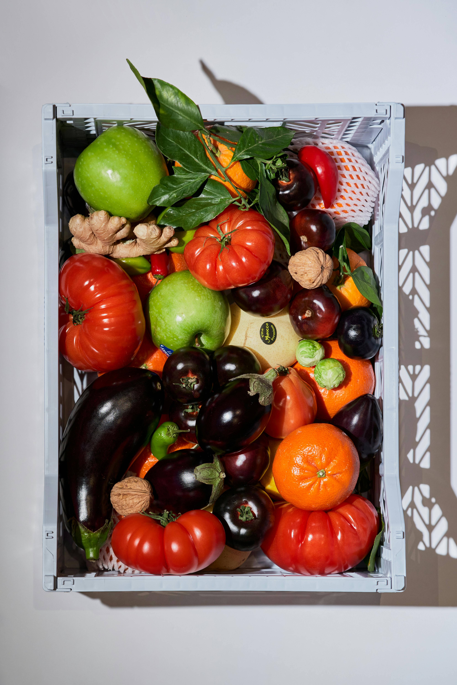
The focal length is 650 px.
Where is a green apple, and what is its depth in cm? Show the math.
Location: (120, 172)
Endpoints: (105, 210), (136, 129)
Size in pixels = sqrt((136 - 105)^2 + (210 - 129)^2) = 87 px
True size ≈ 7.3 cm
Distance = focal length * true size / size in pixels = 650 * 7.3 / 87 = 54.5 cm
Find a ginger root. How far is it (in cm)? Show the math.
Location: (119, 235)
Endpoints: (70, 229), (177, 240)
Size in pixels = sqrt((177 - 70)^2 + (240 - 229)^2) = 108 px
True size ≈ 9.2 cm
Distance = focal length * true size / size in pixels = 650 * 9.2 / 108 = 55.4 cm
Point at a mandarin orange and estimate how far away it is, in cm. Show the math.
Location: (316, 467)
Endpoints: (293, 504), (339, 429)
Size in pixels = sqrt((339 - 293)^2 + (504 - 429)^2) = 88 px
True size ≈ 7.1 cm
Distance = focal length * true size / size in pixels = 650 * 7.1 / 88 = 52.4 cm
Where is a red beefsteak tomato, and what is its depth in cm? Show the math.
Location: (98, 314)
Endpoints: (89, 254), (108, 370)
Size in pixels = sqrt((108 - 89)^2 + (370 - 254)^2) = 118 px
True size ≈ 10.0 cm
Distance = focal length * true size / size in pixels = 650 * 10.0 / 118 = 55.1 cm
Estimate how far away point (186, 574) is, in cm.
53.8
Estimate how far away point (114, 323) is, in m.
0.542
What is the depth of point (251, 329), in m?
0.591
